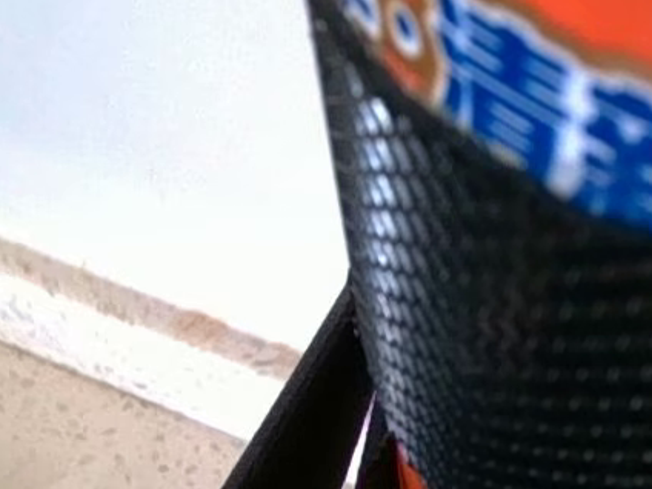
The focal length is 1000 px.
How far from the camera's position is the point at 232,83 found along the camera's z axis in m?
0.276

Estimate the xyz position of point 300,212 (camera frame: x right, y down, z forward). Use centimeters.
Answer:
(-0.6, -0.9, 29.3)

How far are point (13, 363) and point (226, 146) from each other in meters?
0.133

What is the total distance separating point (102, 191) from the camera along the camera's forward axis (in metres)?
0.326

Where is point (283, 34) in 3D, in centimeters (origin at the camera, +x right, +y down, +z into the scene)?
(-0.9, -5.2, 25.8)

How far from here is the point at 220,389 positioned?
329 millimetres

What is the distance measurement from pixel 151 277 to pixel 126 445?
0.191ft

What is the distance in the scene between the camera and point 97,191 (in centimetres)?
32.6

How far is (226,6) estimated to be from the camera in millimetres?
261

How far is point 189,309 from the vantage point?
1.081 feet

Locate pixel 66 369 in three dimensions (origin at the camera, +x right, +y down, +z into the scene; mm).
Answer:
(-86, 44, 370)

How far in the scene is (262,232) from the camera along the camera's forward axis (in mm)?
304

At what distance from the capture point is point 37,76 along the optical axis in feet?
1.004

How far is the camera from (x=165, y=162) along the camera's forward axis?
30.5cm
